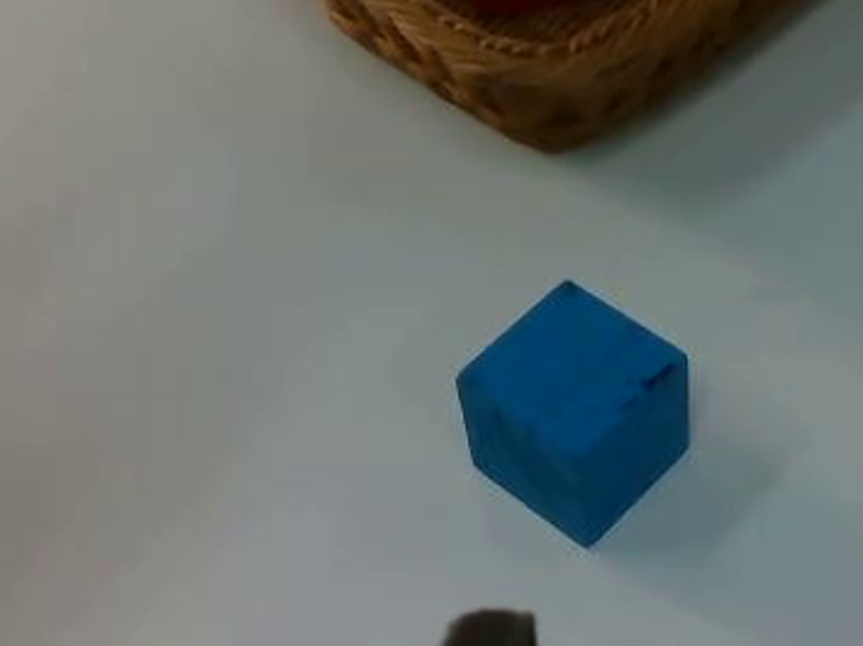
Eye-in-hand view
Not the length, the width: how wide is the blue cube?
0.067 meters
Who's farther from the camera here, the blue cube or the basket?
The basket
